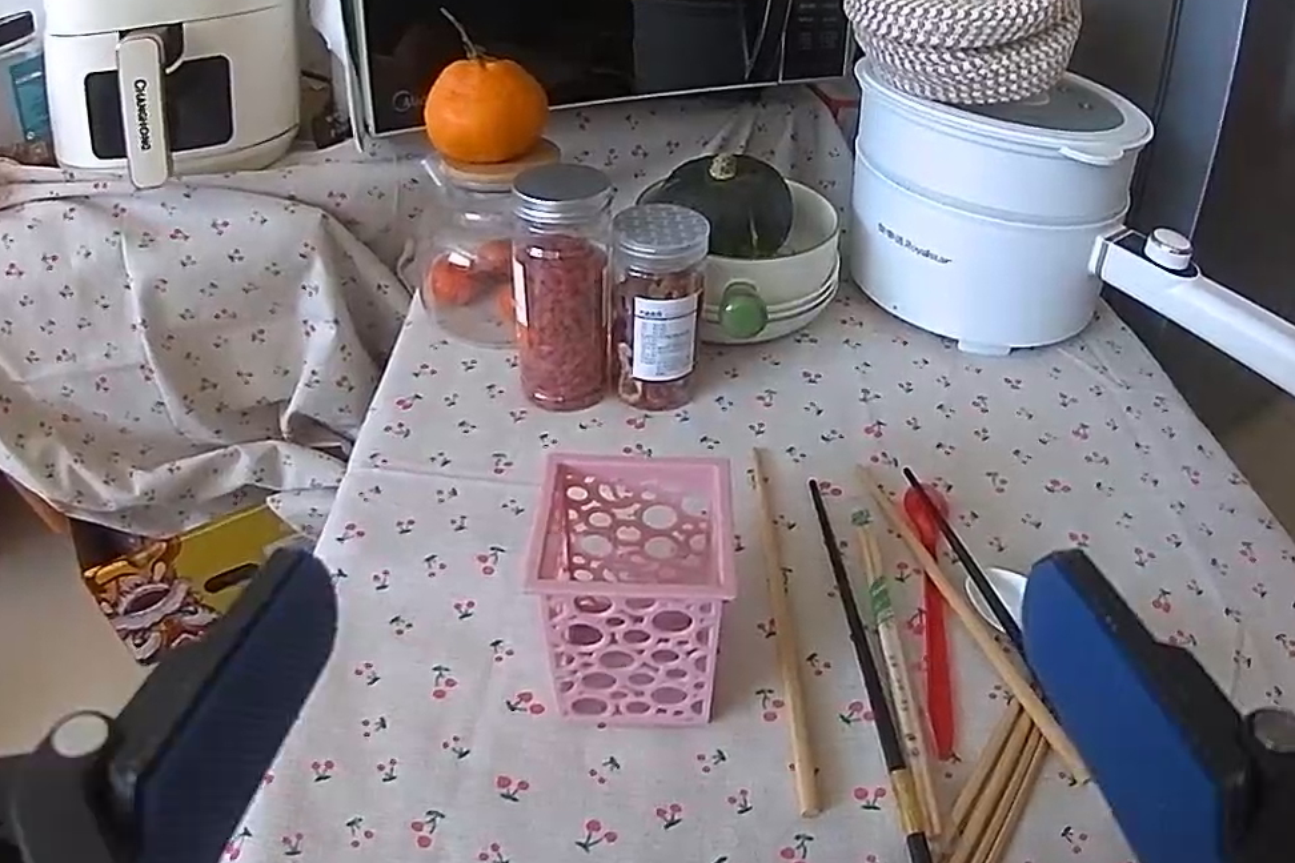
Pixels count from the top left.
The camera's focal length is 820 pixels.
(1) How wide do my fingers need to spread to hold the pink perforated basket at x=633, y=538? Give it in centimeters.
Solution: Just about 7.4cm.
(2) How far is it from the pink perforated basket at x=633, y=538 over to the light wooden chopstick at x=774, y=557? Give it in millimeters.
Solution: Approximately 95mm.
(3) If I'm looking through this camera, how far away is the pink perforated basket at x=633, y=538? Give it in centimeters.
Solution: Looks like 35.8cm.
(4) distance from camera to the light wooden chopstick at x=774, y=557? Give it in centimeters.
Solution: About 41.6cm.
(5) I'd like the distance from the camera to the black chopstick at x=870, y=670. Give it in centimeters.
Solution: I'd say 35.2cm.
